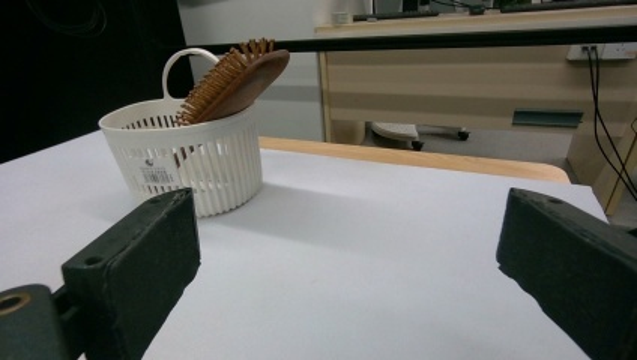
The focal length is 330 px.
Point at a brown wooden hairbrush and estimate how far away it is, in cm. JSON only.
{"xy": [248, 69], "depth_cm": 26.5}
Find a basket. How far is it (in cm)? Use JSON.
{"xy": [202, 156], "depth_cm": 30.6}
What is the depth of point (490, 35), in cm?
90.3
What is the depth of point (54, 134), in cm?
129.7
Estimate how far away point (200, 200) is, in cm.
32.5
